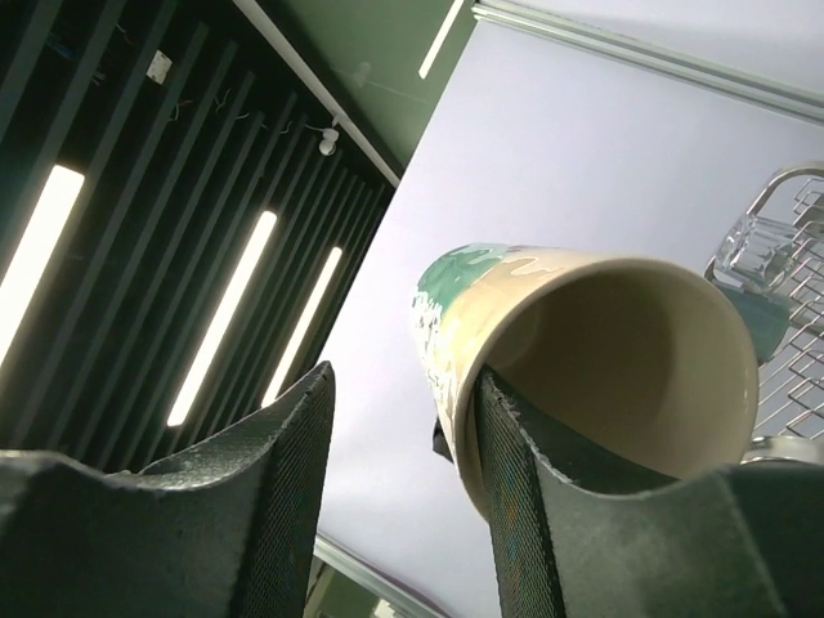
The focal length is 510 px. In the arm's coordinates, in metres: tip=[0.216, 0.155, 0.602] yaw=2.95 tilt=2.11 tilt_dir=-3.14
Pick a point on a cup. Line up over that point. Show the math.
Cup: at (625, 346)
Going straight down, the gripper lands at: (444, 392)
Gap right in the picture ≈ 0.066 m
Gap up in the picture ≈ 0.034 m
Picture right, in the arm's axes = (cos(yaw), sin(yaw)) = (cos(2.95), sin(2.95)) = (-0.982, 0.190)
Picture up, in the arm's axes = (-sin(yaw), cos(yaw)) = (-0.190, -0.982)
Move = gap right * picture right + gap up * picture up = 0.066 * (-0.982, 0.190) + 0.034 * (-0.190, -0.982) = (-0.071, -0.021) m
New position = tip + move = (0.216, 0.155) + (-0.071, -0.021) = (0.145, 0.134) m
Length of the move = sqrt((-0.071)^2 + (-0.021)^2) = 0.074 m
Already lined up (within 0.02 m)? 0.074 >= 0.02, so no
